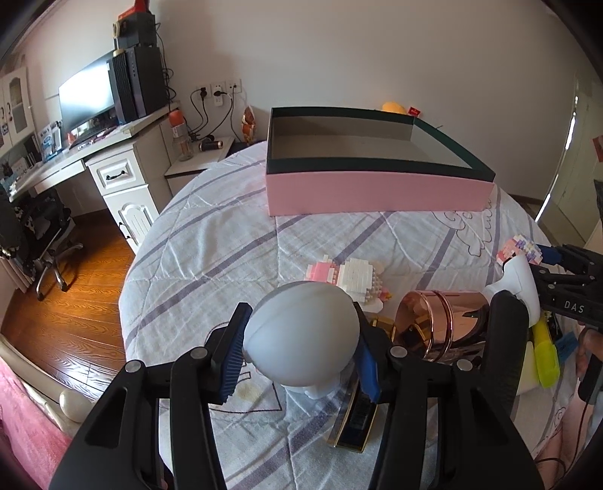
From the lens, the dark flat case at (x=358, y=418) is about 8.7 centimeters away.
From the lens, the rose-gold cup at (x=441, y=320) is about 9.9 centimeters away.
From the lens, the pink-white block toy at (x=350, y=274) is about 14.4 centimeters away.
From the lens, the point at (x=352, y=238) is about 20.1 centimeters away.
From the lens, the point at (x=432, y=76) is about 95.0 centimeters away.
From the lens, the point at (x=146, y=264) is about 18.0 centimeters away.
